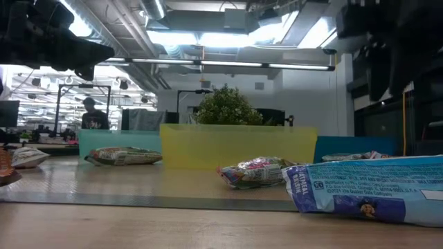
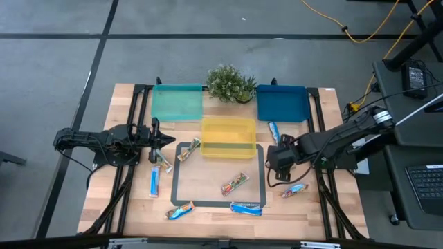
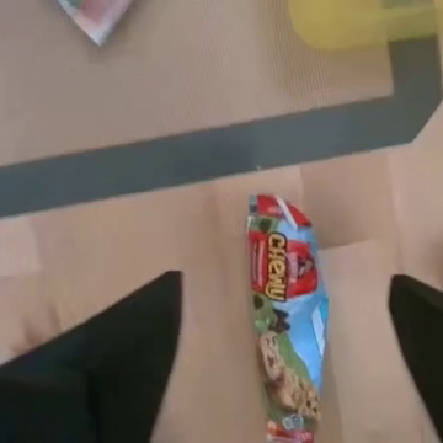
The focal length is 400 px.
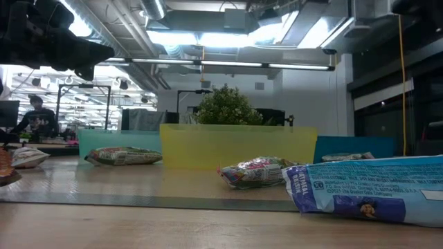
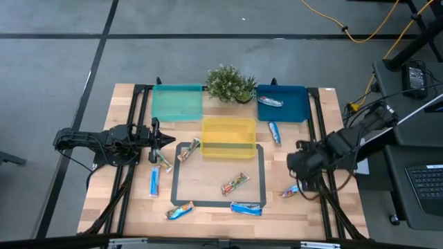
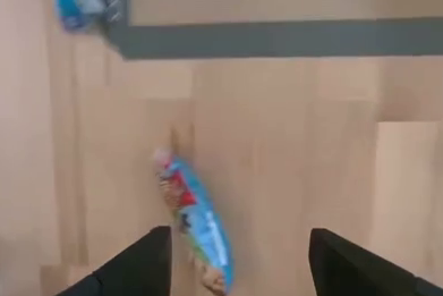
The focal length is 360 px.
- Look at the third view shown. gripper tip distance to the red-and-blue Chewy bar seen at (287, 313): 4 inches.
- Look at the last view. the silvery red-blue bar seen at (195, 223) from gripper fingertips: 8 inches.
